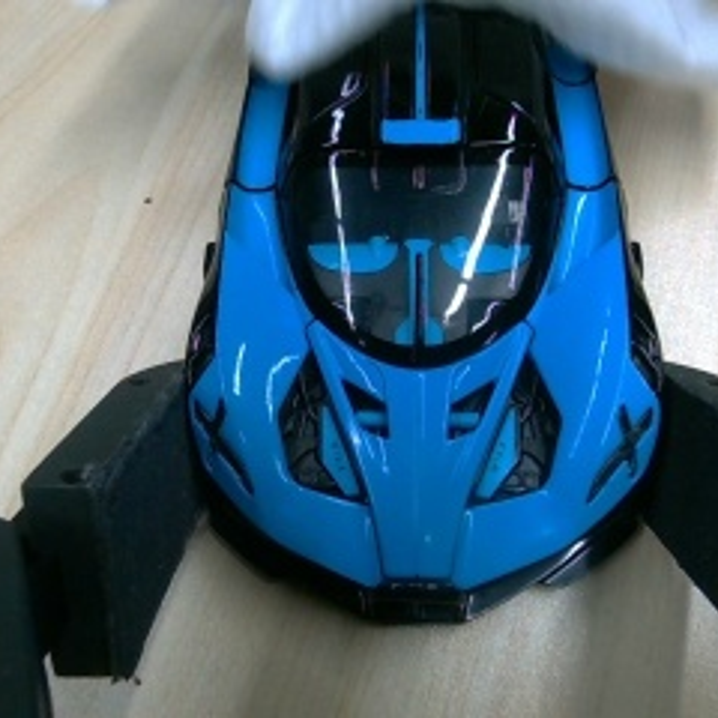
(1) How wide must the gripper open to fit around the blue toy car seen at (426,351)? A rough figure will do.
Solution: Around 0.06 metres, I'd say.
(2) How far does the blue toy car seen at (426,351) lie from the point of view of this shot? A rough figure will do.
Solution: Looks like 0.08 metres.
